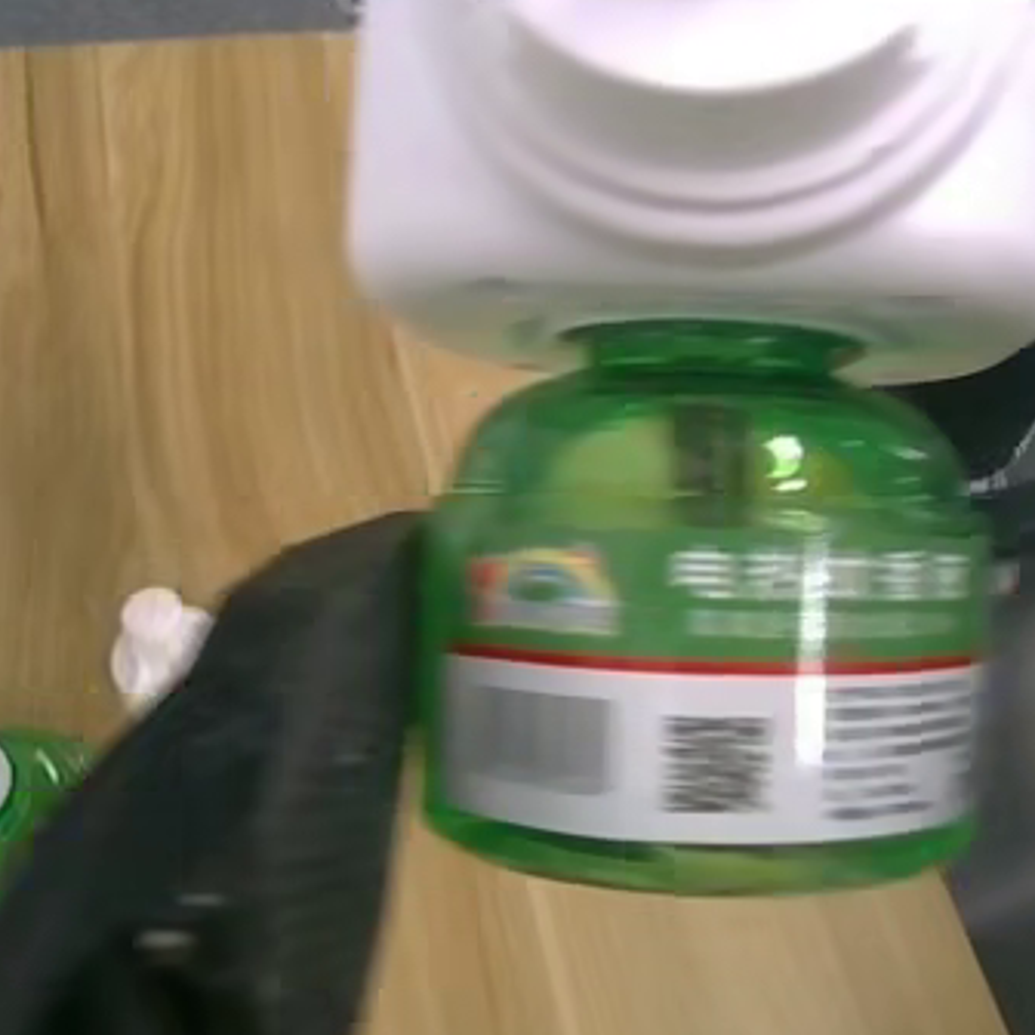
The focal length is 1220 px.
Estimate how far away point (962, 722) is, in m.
0.088
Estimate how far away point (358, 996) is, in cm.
6.9
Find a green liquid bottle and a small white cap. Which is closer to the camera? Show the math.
Green liquid bottle: pixel (706, 660), depth ≈ 7.5 cm
Small white cap: pixel (152, 633), depth ≈ 26.2 cm
Compare the depths: 7.5 < 26.2
Closer: green liquid bottle
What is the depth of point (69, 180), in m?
0.387
